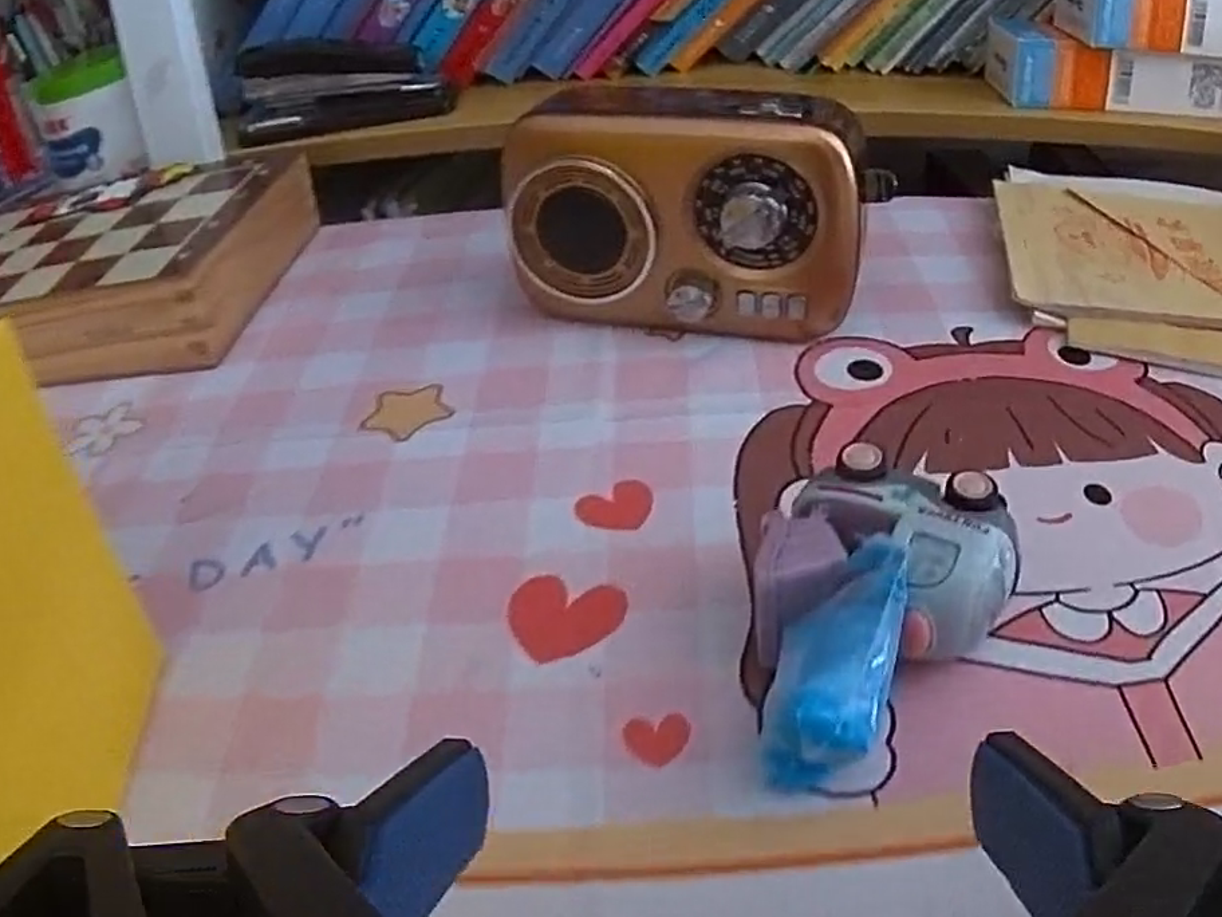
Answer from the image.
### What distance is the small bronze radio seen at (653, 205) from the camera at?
35.7 centimeters

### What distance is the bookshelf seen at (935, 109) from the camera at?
50.4 centimeters

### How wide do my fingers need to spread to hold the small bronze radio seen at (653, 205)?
9.1 centimeters

